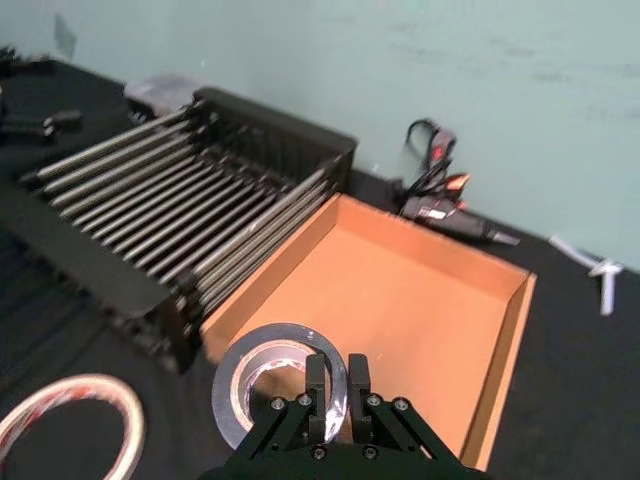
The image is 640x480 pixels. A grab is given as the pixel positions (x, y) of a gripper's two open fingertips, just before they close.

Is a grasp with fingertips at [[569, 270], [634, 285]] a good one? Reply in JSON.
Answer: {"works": true}

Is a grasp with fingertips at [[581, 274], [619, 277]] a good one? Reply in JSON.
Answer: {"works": true}

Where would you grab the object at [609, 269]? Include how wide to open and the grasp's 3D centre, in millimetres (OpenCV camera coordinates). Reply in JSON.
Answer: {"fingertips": [[582, 274], [617, 276]], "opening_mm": 36, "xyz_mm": [279, 30, 392]}

